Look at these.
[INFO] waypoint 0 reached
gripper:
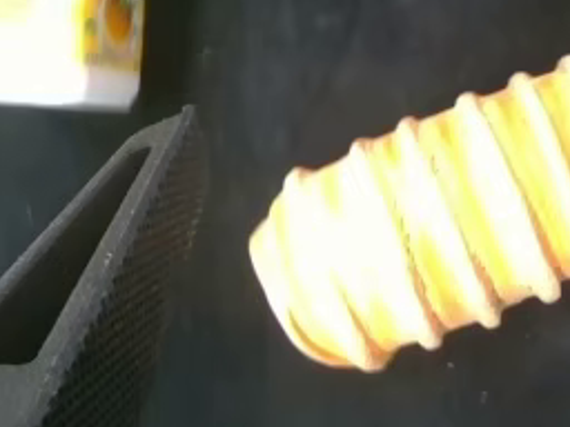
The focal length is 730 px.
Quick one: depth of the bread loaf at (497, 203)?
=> 18.4 cm
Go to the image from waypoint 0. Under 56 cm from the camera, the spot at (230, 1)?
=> yep
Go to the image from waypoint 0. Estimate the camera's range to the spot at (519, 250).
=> 18.5 cm
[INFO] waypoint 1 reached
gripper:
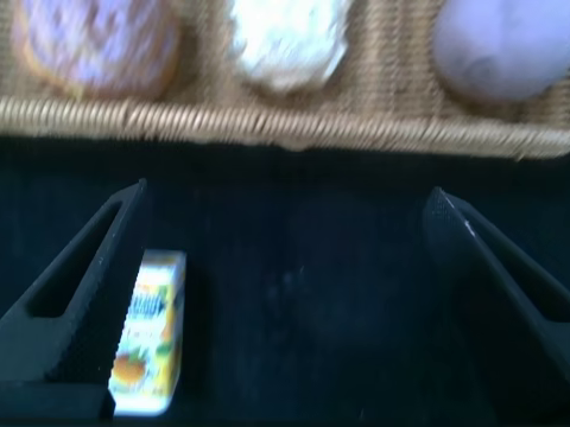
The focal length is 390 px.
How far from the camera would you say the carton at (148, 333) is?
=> 19.0 cm
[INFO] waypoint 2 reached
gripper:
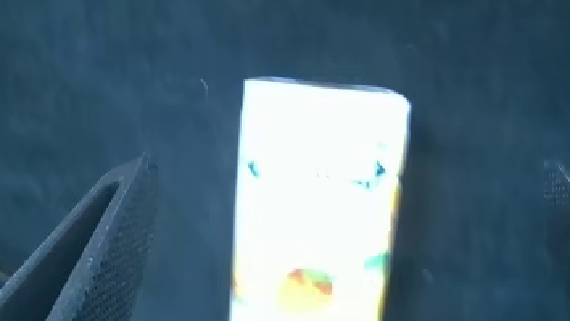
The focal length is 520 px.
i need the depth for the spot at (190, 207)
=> 17.7 cm
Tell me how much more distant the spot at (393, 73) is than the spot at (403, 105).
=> 3.4 cm
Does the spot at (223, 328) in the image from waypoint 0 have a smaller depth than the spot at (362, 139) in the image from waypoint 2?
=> nope
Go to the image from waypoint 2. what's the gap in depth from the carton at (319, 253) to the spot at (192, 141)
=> 3.8 cm
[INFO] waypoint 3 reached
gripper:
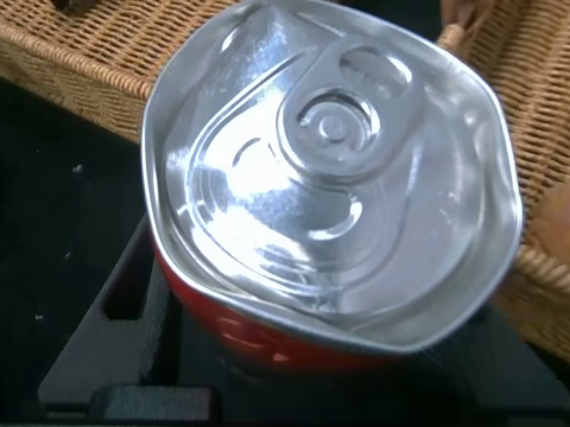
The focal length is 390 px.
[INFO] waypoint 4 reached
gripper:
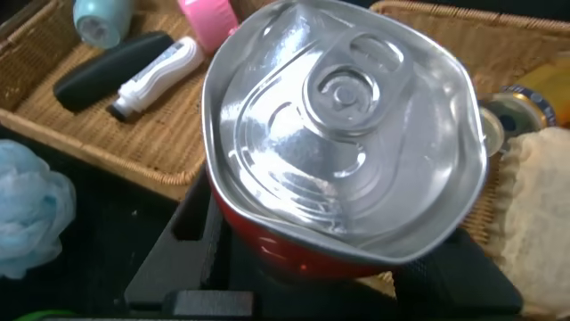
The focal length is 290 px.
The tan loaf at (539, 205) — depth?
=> 21.2 cm
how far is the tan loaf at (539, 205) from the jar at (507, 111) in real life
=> 9.0 cm
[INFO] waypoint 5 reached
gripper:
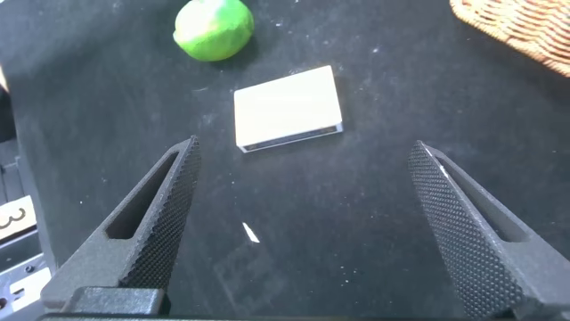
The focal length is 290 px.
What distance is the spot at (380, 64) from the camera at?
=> 27.4 cm
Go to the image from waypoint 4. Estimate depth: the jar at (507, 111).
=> 25.7 cm
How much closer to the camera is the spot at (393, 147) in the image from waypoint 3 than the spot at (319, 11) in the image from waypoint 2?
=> 7.5 cm
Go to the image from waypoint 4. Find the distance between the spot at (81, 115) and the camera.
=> 41.0 cm
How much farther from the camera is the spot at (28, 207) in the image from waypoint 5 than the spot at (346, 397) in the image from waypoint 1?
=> 13.8 cm
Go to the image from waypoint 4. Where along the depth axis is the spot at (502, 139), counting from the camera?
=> 26.0 cm
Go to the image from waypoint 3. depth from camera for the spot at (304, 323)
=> 7.4 cm
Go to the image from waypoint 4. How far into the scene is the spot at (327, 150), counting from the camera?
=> 8.2 cm
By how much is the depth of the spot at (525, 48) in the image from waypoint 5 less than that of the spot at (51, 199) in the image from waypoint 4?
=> 5.5 cm
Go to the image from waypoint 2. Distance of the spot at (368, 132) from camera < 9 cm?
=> nope
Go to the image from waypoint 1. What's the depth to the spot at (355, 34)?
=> 22.5 cm
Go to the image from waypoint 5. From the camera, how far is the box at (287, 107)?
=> 26.5 cm
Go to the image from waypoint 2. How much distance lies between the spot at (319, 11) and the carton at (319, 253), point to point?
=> 7.5 cm
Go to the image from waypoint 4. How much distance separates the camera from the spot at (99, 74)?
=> 40.2 cm
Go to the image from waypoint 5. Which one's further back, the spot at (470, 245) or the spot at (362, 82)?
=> the spot at (362, 82)
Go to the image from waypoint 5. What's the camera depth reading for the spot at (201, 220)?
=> 26.6 cm
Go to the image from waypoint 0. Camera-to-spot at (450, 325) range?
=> 19.9 cm
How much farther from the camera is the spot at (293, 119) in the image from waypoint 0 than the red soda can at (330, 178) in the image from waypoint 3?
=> 14.8 cm
